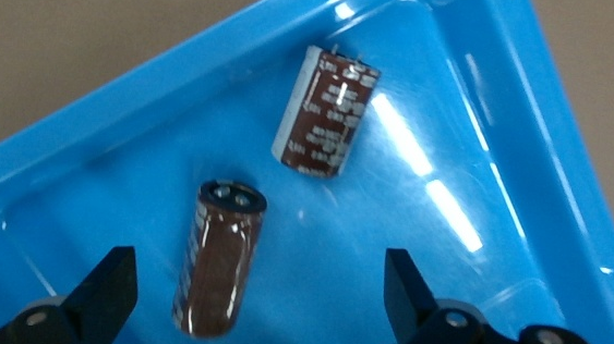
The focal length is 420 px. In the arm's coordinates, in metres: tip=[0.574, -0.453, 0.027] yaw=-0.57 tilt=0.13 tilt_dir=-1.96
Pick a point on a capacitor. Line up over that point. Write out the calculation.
Capacitor: at (219, 256)
Going straight down, the gripper lands at: (262, 233)
Offset right in the picture ≈ -0.016 m
Offset up in the picture ≈ 0.006 m (measured in the arm's xy plane; from this camera angle, the point appears below the landing spot)
Picture right, in the arm's axes = (cos(yaw), sin(yaw)) = (cos(-0.57), sin(-0.57)) = (0.842, -0.540)
Picture up, in the arm's axes = (-sin(yaw), cos(yaw)) = (0.540, 0.842)
Move = offset right · picture right + offset up · picture up = -0.016 · (0.842, -0.540) + 0.006 · (0.540, 0.842) = (-0.010, 0.014) m
Target = tip + move = (0.574, -0.453) + (-0.010, 0.014) = (0.564, -0.439) m
Length of the move = √((-0.010)² + 0.014²) = 0.017 m
Lined up already (within 0.02 m)? 0.017 < 0.02, so yes
